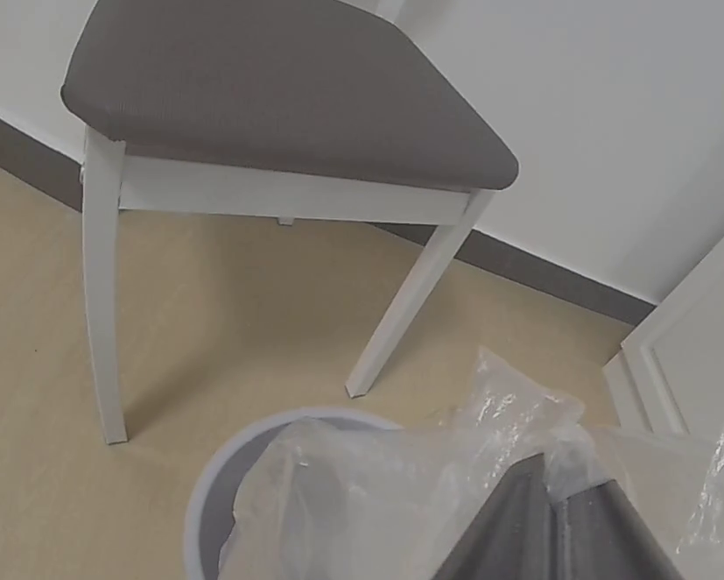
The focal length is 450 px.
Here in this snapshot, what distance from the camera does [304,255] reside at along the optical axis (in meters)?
0.876

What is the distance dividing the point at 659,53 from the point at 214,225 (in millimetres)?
885

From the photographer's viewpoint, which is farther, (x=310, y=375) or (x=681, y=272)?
(x=681, y=272)

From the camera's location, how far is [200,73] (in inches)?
11.68

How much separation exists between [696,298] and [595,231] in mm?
307

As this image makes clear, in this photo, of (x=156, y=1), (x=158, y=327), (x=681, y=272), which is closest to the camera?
(x=156, y=1)

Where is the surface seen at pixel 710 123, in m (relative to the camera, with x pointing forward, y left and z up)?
(0.708, -0.705, 0.348)

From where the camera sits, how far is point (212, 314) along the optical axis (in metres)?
0.720

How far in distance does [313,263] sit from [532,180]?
472 millimetres

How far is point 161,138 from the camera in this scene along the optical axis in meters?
0.265

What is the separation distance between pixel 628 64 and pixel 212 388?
2.874ft

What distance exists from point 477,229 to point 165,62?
31.65 inches

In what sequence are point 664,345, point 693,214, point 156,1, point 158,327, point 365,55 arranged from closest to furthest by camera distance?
point 156,1
point 365,55
point 158,327
point 664,345
point 693,214

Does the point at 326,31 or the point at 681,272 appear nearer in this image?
the point at 326,31

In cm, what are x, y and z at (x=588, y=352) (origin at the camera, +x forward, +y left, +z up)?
(98.2, -51.8, -16.2)

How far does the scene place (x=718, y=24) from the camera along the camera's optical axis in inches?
22.55

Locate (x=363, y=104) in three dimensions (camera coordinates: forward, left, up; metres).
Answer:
(0.367, 0.005, 0.151)

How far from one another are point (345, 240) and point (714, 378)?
751 millimetres

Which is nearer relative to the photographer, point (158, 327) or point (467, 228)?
point (467, 228)

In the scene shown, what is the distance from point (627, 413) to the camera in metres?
0.821

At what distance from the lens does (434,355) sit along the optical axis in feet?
2.695

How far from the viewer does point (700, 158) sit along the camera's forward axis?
0.765 metres

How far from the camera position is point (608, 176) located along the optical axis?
843mm
